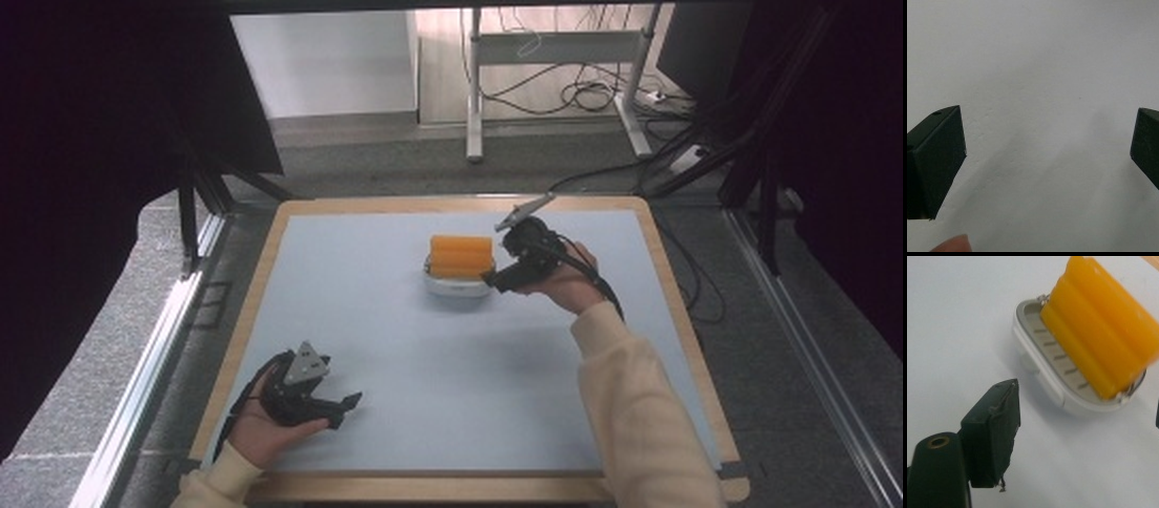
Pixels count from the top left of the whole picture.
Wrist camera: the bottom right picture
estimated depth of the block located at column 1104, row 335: 178 mm
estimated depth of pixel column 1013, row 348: 255 mm
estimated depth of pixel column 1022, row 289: 288 mm
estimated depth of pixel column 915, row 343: 268 mm
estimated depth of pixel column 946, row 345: 264 mm
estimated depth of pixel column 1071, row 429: 214 mm
